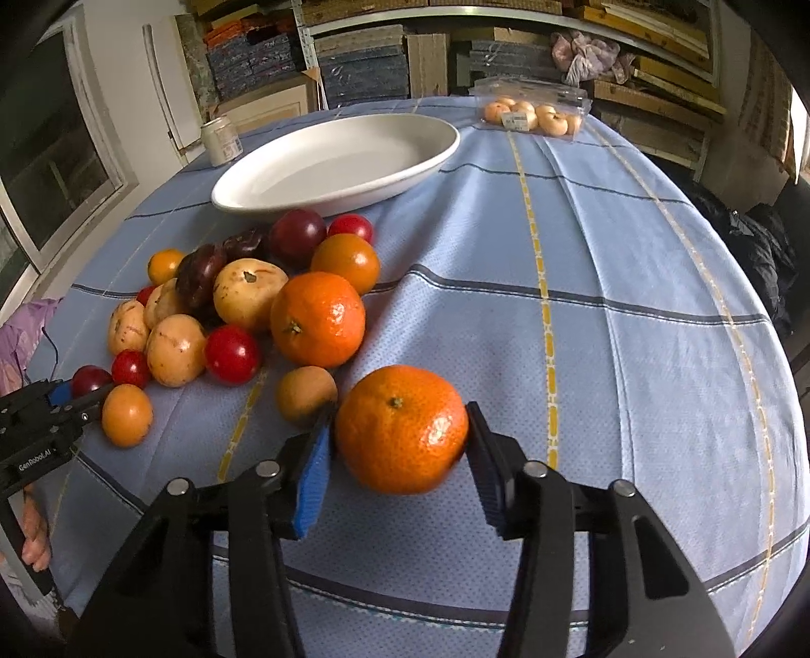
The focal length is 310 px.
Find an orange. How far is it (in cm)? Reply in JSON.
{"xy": [400, 425], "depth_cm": 9.4}
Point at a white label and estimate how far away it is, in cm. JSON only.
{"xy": [513, 119], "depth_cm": 34.8}
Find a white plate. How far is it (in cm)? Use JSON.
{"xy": [341, 165], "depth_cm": 30.5}
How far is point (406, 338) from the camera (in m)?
0.162
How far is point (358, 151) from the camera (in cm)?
32.9
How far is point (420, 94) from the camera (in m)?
1.092
